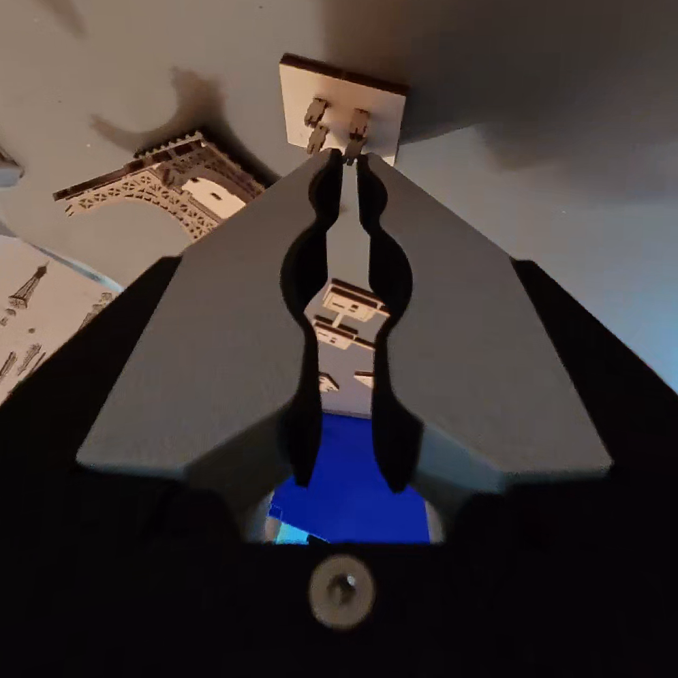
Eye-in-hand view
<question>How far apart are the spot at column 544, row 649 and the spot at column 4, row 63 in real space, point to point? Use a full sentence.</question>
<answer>The spot at column 4, row 63 lies at a distance from the spot at column 544, row 649 of about 20.4 centimetres.</answer>
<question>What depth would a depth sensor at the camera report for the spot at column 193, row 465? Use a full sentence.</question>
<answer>Along the camera's viewing axis, the spot at column 193, row 465 is 6.9 centimetres out.</answer>
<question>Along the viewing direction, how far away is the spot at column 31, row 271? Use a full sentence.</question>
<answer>The range from the camera to the spot at column 31, row 271 is 36.5 centimetres.</answer>
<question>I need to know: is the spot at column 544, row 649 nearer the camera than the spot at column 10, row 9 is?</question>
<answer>Yes.</answer>
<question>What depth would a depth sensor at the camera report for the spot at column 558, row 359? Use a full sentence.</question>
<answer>From the viewpoint of this photo, the spot at column 558, row 359 is 8.0 centimetres away.</answer>
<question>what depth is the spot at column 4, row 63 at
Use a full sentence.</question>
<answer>The spot at column 4, row 63 sits 16.5 centimetres from the camera.</answer>
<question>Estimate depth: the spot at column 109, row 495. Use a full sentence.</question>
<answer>Seen from the camera, the spot at column 109, row 495 lies at a depth of 6.8 centimetres.</answer>
